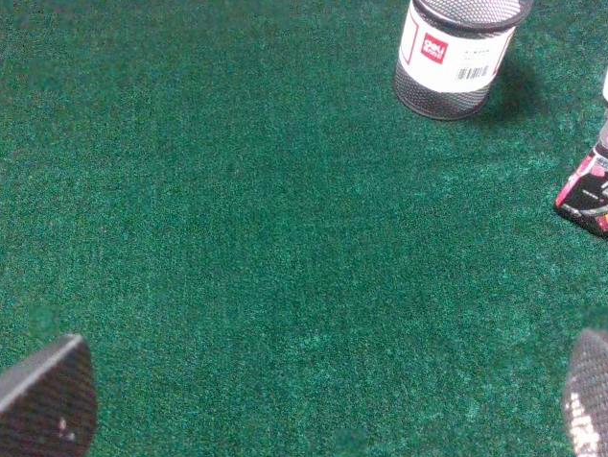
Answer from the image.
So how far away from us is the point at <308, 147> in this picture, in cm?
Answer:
46.3 cm
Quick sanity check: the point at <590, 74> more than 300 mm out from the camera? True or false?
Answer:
true
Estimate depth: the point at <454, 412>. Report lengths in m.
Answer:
0.359 m
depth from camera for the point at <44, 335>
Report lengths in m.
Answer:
0.375 m
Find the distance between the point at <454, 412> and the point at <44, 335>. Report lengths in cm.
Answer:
26.1 cm
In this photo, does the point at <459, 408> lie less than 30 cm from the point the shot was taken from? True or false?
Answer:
false
